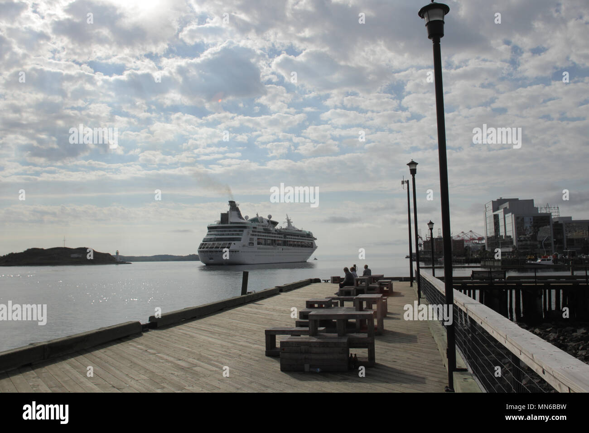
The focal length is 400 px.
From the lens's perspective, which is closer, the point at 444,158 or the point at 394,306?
the point at 444,158

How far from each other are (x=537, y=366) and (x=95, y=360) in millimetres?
5630

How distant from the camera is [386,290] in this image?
1449 cm

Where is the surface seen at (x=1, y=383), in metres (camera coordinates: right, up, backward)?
(-3.48, -1.98, -4.79)

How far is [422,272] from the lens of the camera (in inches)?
551

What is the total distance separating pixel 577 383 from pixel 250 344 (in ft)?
18.1

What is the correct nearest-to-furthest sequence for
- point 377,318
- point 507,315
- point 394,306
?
point 377,318 → point 394,306 → point 507,315

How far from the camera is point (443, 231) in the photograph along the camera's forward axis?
188 inches

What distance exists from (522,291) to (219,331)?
2111cm

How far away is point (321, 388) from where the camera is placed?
4559 millimetres

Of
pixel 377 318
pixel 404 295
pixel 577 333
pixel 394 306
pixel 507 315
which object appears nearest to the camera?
pixel 377 318

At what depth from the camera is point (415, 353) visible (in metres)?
6.23

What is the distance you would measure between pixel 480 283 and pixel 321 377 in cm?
2290

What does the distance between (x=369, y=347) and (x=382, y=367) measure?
1.14 ft

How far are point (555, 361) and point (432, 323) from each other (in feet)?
18.7

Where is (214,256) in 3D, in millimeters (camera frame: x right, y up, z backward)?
(-15437, -7785, -78438)

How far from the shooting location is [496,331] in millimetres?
3395

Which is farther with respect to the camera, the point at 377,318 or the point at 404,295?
the point at 404,295

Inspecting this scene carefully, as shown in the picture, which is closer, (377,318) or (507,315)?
(377,318)

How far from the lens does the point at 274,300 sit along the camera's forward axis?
13648mm

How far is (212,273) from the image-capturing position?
211ft
